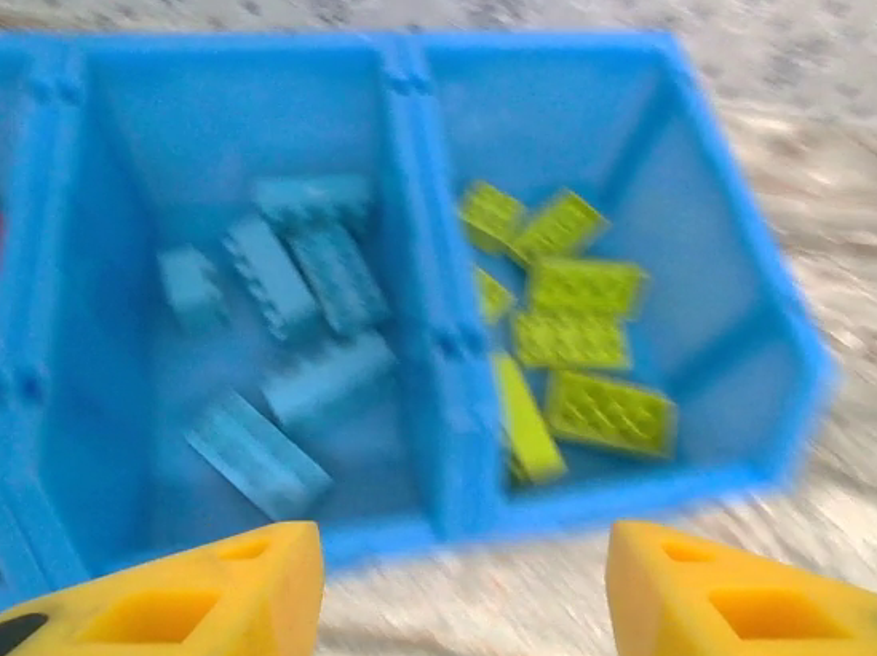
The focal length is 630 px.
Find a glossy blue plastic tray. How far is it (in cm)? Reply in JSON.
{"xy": [147, 134], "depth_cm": 32.0}
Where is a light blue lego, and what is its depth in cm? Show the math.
Position in the image: (243, 446)
Endpoints: (205, 411), (308, 504)
Size in pixels = √((308 − 205)² + (504 − 411)²) = 139 px
Real size ≈ 6.7 cm
Distance = focal length × real size ÷ size in pixels = 630 × 6.7 ÷ 139 = 30.4 cm
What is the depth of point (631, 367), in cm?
36.5
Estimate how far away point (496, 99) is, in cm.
34.3
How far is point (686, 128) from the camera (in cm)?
32.2
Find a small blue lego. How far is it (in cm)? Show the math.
Position in the image: (264, 264)
Endpoints: (241, 220), (304, 338)
Size in pixels = √((304 − 241)² + (338 − 220)²) = 134 px
Real size ≈ 7.3 cm
Distance = focal length × real size ÷ size in pixels = 630 × 7.3 ÷ 134 = 34.3 cm
